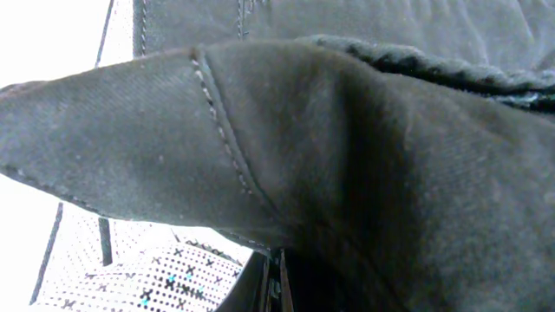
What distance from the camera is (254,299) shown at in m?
0.06

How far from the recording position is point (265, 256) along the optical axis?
0.266ft
